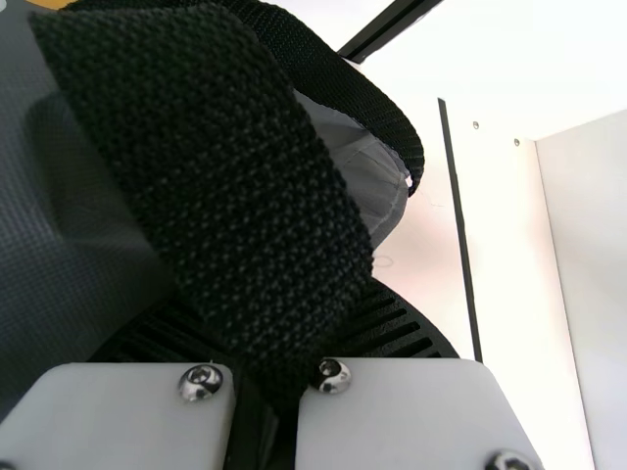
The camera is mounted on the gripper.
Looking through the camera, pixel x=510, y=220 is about 60.9 centimetres away.
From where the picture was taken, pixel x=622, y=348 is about 59.9 centimetres away.
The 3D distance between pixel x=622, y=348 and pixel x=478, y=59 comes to 50.8 centimetres.
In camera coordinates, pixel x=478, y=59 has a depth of 46.8 centimetres.
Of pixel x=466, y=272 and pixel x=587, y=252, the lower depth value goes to pixel x=466, y=272.
